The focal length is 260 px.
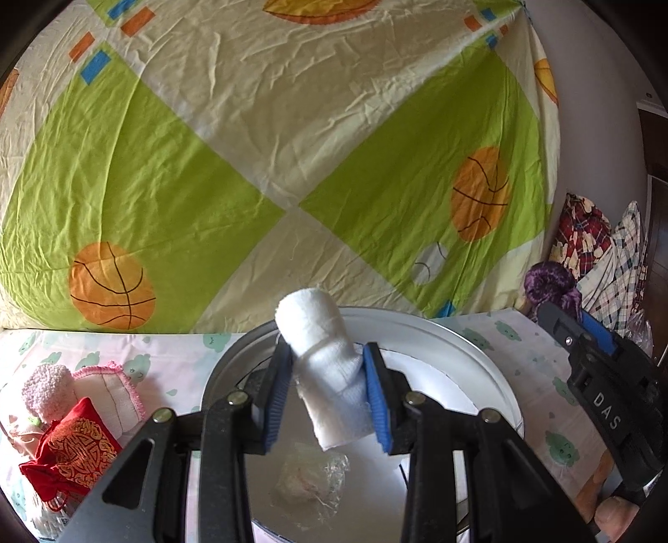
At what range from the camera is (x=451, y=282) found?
1.293 feet

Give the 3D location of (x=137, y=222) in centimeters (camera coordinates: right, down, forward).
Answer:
(-20.7, -6.9, 21.7)

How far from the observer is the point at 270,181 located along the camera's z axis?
249mm

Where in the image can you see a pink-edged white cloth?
[116,392]

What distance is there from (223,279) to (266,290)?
0.060m

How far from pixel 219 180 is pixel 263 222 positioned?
0.069 m

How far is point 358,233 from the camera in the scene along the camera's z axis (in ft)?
1.075

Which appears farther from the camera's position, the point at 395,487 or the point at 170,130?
the point at 170,130

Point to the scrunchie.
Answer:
(547, 283)

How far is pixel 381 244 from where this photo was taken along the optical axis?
343 mm

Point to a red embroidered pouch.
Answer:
(71,451)

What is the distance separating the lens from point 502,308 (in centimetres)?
45.2

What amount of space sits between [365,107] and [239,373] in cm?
31.6

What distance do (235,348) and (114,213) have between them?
0.206m

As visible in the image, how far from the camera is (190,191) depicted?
225 mm

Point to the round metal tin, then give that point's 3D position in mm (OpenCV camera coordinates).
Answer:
(480, 367), at (165, 88, 228)

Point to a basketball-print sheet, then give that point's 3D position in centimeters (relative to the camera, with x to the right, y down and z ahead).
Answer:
[292, 167], at (-3.6, -12.4, 24.7)

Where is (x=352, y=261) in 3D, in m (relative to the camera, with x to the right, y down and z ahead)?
(0.036, -0.033, 0.345)

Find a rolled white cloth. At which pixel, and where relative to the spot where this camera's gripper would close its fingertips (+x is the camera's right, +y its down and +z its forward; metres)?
(321, 354), offset (-0.002, -0.004, -0.020)

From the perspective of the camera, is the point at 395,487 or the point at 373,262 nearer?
the point at 395,487

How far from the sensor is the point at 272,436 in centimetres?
6.9

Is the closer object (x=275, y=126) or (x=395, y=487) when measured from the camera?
(x=395, y=487)

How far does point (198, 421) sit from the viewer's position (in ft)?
0.220
